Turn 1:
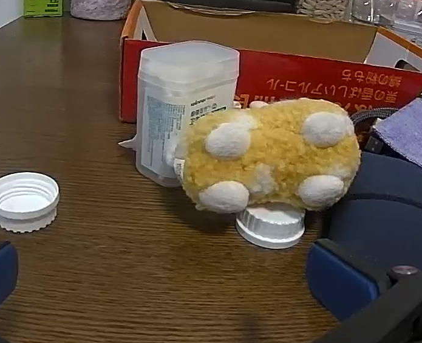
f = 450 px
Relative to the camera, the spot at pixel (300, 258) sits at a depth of 24.6 cm.
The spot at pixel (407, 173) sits 28.0 cm from the camera.
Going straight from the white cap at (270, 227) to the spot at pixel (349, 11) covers 63.5 cm.
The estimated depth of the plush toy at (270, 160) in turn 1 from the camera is 23.3 cm.
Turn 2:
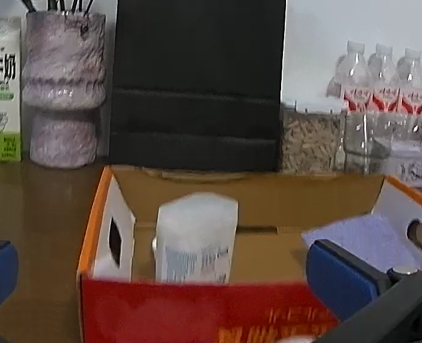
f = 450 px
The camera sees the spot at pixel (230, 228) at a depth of 35.8 cm.
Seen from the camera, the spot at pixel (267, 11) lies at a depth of 63.8 cm.
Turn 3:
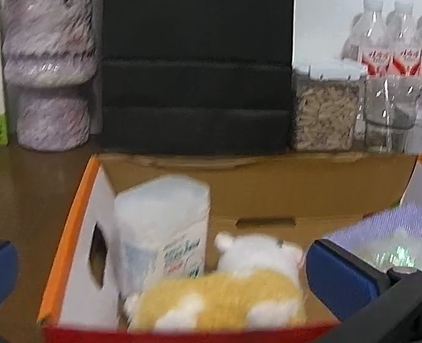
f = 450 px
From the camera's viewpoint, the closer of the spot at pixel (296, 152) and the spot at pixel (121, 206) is the spot at pixel (121, 206).
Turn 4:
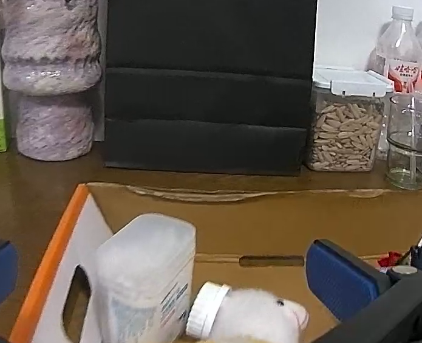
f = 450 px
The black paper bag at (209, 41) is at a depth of 52.5 cm.
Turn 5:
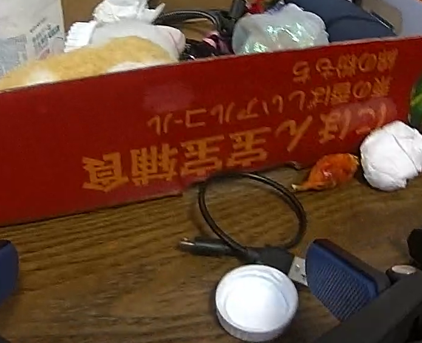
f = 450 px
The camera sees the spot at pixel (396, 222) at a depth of 20.4 cm.
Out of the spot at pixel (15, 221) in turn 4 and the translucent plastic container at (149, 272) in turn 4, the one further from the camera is the spot at pixel (15, 221) in turn 4.
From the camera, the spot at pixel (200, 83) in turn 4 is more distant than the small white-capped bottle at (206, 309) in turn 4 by 27.1 cm.
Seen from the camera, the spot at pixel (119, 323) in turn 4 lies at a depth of 25.3 cm.
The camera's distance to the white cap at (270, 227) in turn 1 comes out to 24.7 cm.
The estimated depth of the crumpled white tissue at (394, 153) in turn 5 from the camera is 21.5 cm.
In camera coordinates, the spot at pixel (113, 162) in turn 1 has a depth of 31.4 cm.
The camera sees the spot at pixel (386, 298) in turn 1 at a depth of 8.8 cm.
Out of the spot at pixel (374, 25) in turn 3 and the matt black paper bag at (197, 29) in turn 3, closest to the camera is the matt black paper bag at (197, 29) in turn 3.
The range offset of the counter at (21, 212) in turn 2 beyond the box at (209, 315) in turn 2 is 23.5 cm.
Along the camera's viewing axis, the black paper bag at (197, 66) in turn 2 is 65.7 cm out.
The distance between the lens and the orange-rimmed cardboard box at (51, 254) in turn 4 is 26.2 cm.
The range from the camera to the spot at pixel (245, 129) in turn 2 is 68.6 cm.
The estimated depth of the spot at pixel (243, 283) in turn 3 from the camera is 25.9 cm.
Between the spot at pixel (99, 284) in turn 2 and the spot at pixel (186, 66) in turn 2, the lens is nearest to the spot at pixel (99, 284) in turn 2.
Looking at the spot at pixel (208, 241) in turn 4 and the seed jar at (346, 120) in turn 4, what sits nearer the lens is the spot at pixel (208, 241) in turn 4.
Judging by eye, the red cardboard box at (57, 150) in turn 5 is 17.6 cm from the camera.
